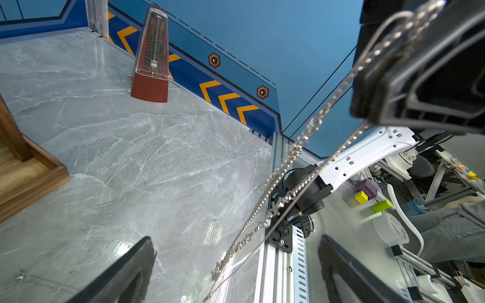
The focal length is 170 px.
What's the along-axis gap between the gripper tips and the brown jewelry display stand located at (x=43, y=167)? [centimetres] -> It's 17.2cm.
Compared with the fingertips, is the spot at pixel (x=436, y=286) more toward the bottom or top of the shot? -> The spot at pixel (x=436, y=286) is closer to the bottom edge than the fingertips.
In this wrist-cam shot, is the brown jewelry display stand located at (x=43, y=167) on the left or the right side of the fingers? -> Pretty sure it's left.
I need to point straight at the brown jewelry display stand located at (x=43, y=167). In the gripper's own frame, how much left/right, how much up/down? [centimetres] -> The gripper should go 31.8cm to the left and 6.3cm down.
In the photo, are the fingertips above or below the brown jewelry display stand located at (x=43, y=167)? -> The fingertips appear below the brown jewelry display stand located at (x=43, y=167) in the photo.
